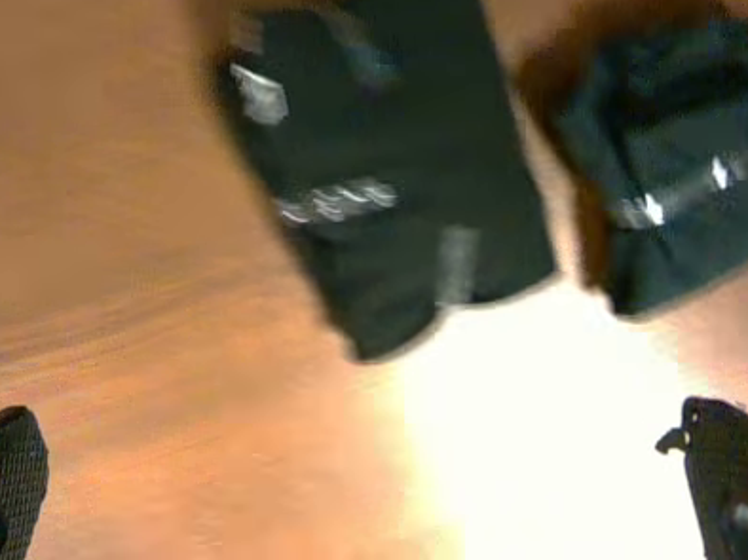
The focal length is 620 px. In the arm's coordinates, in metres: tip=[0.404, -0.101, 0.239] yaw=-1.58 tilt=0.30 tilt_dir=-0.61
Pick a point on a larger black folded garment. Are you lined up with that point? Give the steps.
Larger black folded garment: at (392, 200)
Going straight down, the gripper lands at: (261, 199)
Gap right in the picture ≈ 0.059 m
Gap up in the picture ≈ 0.007 m
Picture right, in the arm's axes = (cos(yaw), sin(yaw)) = (cos(-1.58), sin(-1.58)) = (-0.009, -1.000)
Picture up, in the arm's axes = (-sin(yaw), cos(yaw)) = (1.000, -0.009)
Move = gap right × picture right + gap up × picture up = 0.059 × (-0.009, -1.000) + 0.007 × (1.000, -0.009) = (0.006, -0.059) m
Target = tip + move = (0.404, -0.101) + (0.006, -0.059) = (0.410, -0.160) m
Distance to move = √(0.006² + (-0.059)²) = 0.059 m
Lined up (within 0.02 m)? 0.059 ≥ 0.02, so no
